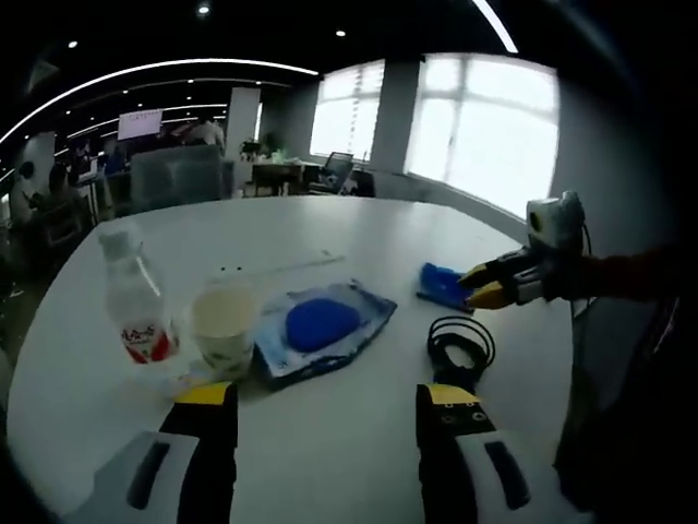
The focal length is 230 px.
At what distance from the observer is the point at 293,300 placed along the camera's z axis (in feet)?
1.104

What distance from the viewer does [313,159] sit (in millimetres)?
4285

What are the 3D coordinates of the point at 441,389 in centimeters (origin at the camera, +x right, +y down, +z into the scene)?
(4.7, 5.2, 9.0)

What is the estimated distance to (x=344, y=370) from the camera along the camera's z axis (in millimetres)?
258

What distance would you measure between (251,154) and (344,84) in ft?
7.044

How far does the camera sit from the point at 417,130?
7.886ft

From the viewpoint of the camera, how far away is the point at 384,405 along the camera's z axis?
221 mm

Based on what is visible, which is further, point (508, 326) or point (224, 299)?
point (508, 326)

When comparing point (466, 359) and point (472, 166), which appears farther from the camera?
point (472, 166)

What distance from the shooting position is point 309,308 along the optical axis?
326 millimetres

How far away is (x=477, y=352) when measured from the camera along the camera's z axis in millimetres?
295

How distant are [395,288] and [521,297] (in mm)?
242

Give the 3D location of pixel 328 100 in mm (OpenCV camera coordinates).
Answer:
(-198, -3432, 3574)

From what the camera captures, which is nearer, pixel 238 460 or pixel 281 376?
pixel 238 460

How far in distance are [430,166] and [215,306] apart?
2844 millimetres

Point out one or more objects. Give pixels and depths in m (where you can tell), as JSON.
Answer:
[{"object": "blue packet", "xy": [443, 284], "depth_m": 0.425}, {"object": "flat plastic pouch", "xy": [323, 324], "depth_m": 0.302}, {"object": "clear plastic bottle", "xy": [133, 306]}, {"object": "coiled black cable", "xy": [460, 345]}, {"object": "paper cup", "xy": [225, 320], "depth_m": 0.198}]

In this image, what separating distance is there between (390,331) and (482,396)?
0.166 meters

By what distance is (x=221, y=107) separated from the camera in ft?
12.848
